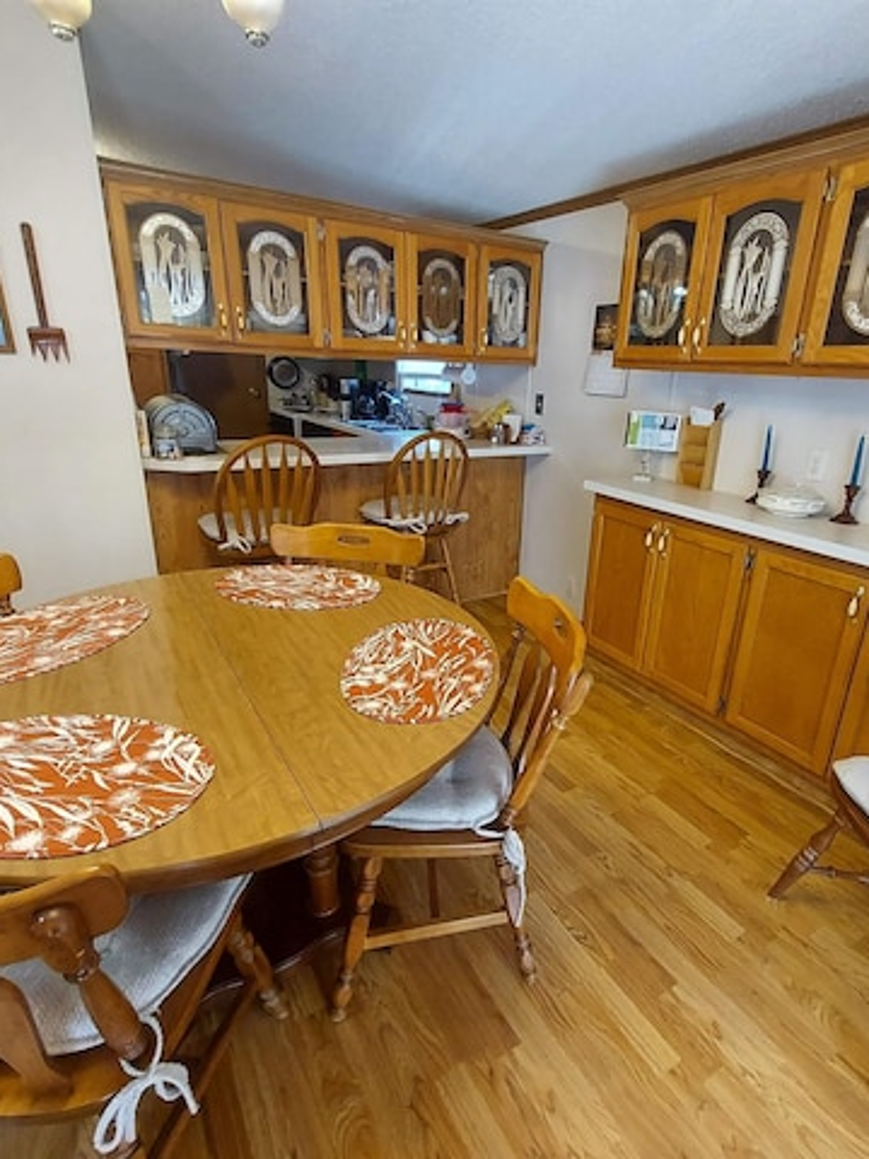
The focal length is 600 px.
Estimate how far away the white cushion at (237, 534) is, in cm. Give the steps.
Opposite edges: (198, 526), (269, 526)
Actual size ≈ 29.1 cm
Size in the image = 269 − 198 = 71 px
Depth = focal length × actual size ÷ size in the image = 600 × 29.1 ÷ 71 = 245.9 cm
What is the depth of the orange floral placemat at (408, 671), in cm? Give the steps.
Opposite edges: (341, 671), (497, 671)
Actual size ≈ 32.1 cm
Size in the image = 497 − 341 = 156 px
Depth = focal length × actual size ÷ size in the image = 600 × 32.1 ÷ 156 = 123.5 cm
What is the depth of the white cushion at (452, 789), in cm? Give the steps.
Opposite edges: (376, 826), (489, 728)
Actual size ≈ 31.5 cm
Size in the image = √((489 − 376)² + (826 − 728)²) = 150 px
Depth = focal length × actual size ÷ size in the image = 600 × 31.5 ÷ 150 = 126.0 cm
